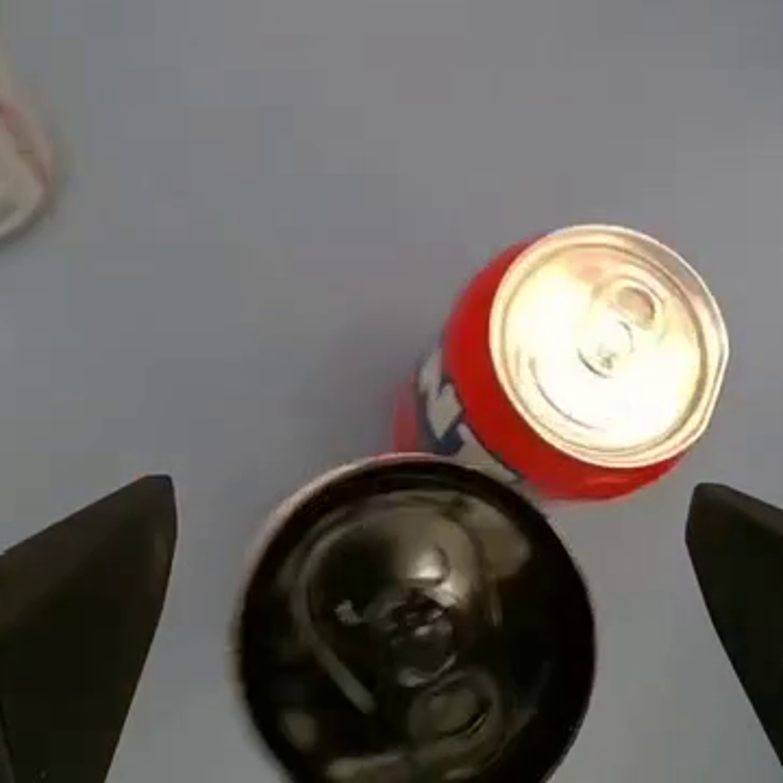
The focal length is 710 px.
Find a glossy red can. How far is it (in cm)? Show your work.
Pixel: (581, 370)
Opposite edges: (454, 304), (709, 415)
Span in pixels = √((709 − 454)² + (415 − 304)²) = 278 px
Real span ≈ 6.2 cm
Distance from the camera = focal length × real span / span in pixels = 710 × 6.2 / 278 = 15.8 cm
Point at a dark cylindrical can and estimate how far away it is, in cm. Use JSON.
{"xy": [412, 616], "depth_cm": 10.7}
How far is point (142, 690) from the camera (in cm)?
24.1
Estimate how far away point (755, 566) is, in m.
0.089
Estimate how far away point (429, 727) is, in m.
0.104
